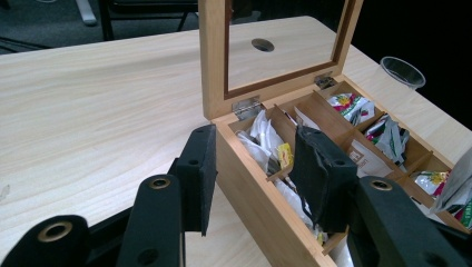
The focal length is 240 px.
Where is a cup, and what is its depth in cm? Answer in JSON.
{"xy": [402, 69], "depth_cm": 37.7}
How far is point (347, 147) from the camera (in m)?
0.278
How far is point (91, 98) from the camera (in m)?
0.316
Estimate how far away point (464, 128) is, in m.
0.470
